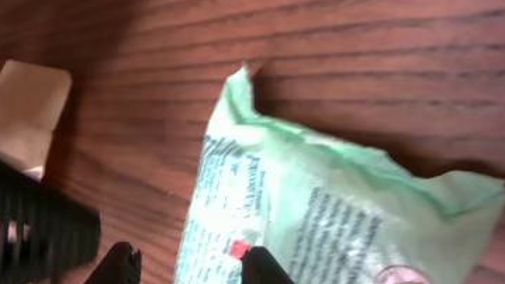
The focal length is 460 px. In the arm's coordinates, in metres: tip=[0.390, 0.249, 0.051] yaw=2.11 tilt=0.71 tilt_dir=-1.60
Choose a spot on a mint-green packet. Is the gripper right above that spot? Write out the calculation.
Mint-green packet: pixel (374, 234)
Spot straight below the gripper: (278, 224)
Error right in the image ≈ 0.025 m
Error up in the image ≈ 0.003 m
Image right, in the arm's axes = (cos(yaw), sin(yaw)) = (cos(2.11), sin(2.11)) = (-0.513, 0.858)
Image up, in the arm's axes = (-sin(yaw), cos(yaw)) = (-0.858, -0.513)
Move = error right × image right + error up × image up = 0.025 × (-0.513, 0.858) + 0.003 × (-0.858, -0.513) = (-0.015, 0.020) m
New position = tip + move = (0.390, 0.249) + (-0.015, 0.020) = (0.375, 0.269) m
Length of the move = √((-0.015)² + 0.020²) = 0.025 m
Lined up (within 0.02 m)? 0.025 ≥ 0.02, so no
